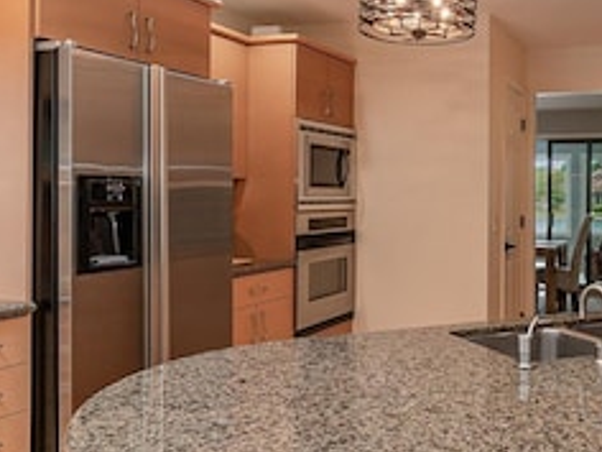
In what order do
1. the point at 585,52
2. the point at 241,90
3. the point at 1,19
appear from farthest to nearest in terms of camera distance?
1. the point at 585,52
2. the point at 241,90
3. the point at 1,19

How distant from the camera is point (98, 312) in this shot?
286 cm

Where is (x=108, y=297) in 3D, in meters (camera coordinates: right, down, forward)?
(-0.65, 0.25, 2.89)

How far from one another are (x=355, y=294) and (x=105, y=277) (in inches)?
94.0

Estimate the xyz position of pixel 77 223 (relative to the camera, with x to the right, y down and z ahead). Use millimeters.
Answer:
(-727, -17, 2767)

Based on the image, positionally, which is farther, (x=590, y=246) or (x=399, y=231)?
(x=590, y=246)

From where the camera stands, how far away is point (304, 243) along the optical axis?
4.45 metres

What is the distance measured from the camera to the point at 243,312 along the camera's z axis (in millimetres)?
3900

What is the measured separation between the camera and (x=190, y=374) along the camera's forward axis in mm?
1588

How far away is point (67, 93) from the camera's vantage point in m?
2.73

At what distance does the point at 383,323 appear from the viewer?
4.92 metres

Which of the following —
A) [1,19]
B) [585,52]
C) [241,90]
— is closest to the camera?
[1,19]

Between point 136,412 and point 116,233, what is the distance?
1697mm

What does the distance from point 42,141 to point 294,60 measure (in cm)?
189

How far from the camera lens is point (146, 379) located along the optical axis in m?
1.57

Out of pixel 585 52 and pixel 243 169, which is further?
pixel 585 52

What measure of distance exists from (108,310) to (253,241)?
1582 mm

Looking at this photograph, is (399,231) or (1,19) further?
(399,231)

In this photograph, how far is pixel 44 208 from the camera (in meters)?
2.77

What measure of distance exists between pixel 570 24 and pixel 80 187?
342cm

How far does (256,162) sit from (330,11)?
3.82ft

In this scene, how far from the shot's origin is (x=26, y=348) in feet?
9.19

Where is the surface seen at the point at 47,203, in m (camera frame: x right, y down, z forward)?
(-0.82, -0.09, 2.77)
